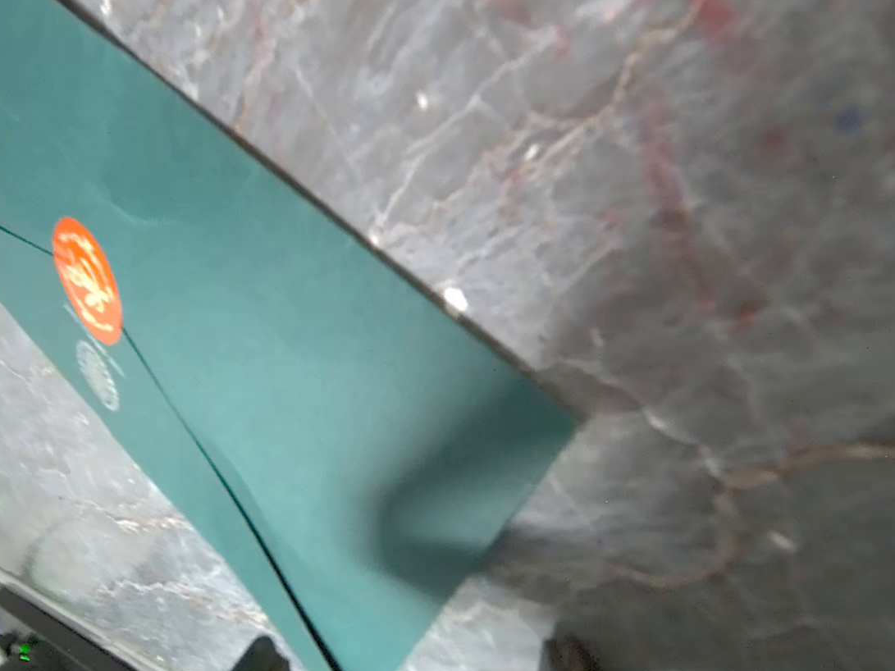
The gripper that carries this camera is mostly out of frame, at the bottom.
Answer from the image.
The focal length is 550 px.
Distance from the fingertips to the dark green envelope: 3.9 cm.
